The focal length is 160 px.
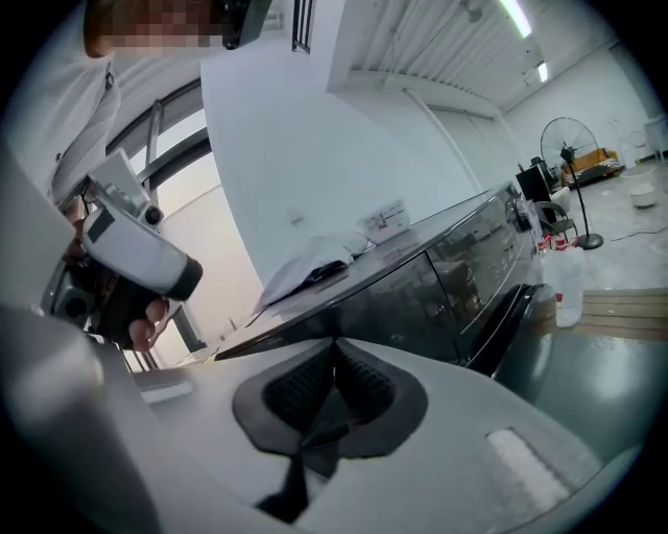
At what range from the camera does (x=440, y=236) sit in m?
0.127

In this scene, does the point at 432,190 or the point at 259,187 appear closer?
the point at 259,187

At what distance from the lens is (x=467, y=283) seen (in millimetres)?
130

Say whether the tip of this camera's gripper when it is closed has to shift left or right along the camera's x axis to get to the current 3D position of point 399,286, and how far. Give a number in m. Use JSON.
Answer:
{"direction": "right", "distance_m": 0.057}

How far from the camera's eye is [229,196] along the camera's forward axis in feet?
3.011

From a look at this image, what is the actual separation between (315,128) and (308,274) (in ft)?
4.396

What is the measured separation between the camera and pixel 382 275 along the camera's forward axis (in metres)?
0.116

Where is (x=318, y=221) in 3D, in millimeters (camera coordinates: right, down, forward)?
(-104, -258, 1006)

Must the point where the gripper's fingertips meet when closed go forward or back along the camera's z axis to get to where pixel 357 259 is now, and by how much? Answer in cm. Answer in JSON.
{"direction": "forward", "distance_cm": 26.7}

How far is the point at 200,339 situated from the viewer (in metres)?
1.093

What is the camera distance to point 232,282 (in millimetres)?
1186

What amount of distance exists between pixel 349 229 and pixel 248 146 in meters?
1.003

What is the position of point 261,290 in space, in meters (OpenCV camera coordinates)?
(-0.601, 0.240, 1.214)

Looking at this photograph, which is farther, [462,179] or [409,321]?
[462,179]

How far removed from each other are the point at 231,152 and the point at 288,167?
493mm

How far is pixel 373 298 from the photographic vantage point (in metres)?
0.113

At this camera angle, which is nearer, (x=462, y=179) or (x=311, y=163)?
(x=311, y=163)

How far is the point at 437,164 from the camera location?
1236 millimetres

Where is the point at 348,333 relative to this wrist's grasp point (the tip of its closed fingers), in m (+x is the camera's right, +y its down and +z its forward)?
(0.017, 0.004, 0.011)

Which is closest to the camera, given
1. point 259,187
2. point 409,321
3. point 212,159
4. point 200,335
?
point 409,321

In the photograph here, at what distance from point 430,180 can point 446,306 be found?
4.964 ft

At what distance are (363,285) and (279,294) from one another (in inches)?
8.79

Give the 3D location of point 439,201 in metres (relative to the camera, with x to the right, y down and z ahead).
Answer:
(0.927, -0.525, 1.194)

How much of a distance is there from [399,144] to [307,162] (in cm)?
86.0

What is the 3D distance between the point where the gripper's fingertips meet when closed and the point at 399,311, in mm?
59

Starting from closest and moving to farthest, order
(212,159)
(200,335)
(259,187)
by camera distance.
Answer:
(259,187), (200,335), (212,159)

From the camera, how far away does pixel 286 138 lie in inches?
39.57
